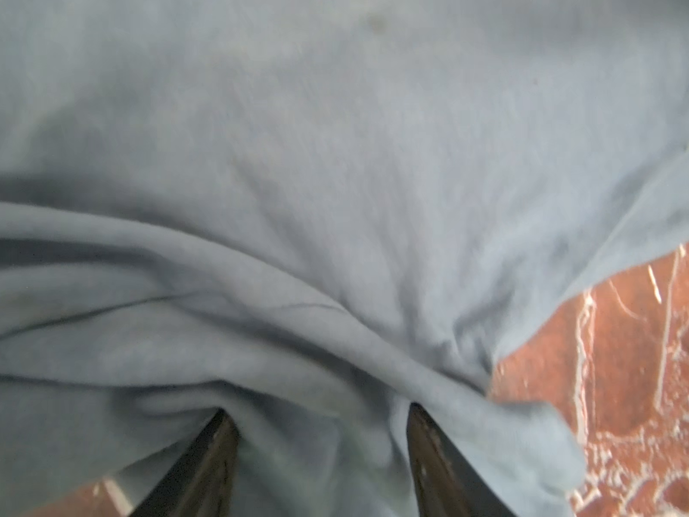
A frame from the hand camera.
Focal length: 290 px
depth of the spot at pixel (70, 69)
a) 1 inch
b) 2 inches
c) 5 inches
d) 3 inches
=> d)
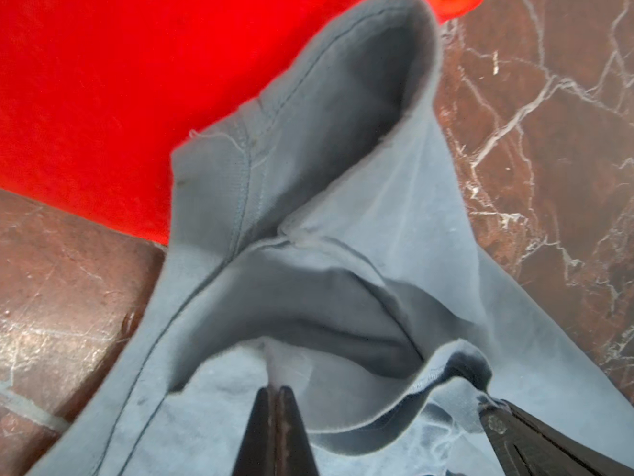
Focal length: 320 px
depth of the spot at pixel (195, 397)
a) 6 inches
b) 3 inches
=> a)
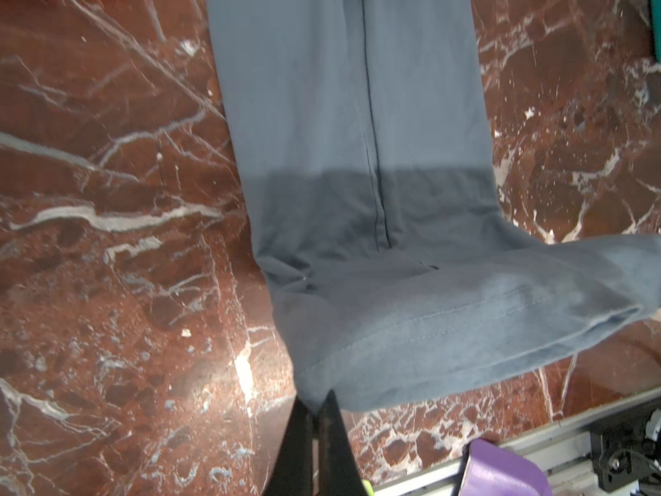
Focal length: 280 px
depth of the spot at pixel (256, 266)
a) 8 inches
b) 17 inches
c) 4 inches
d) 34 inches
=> a)
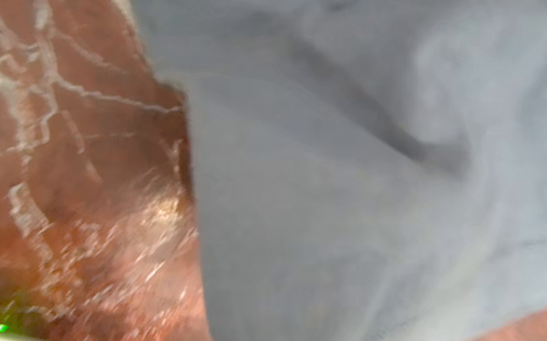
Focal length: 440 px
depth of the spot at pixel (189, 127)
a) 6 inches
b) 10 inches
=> a)
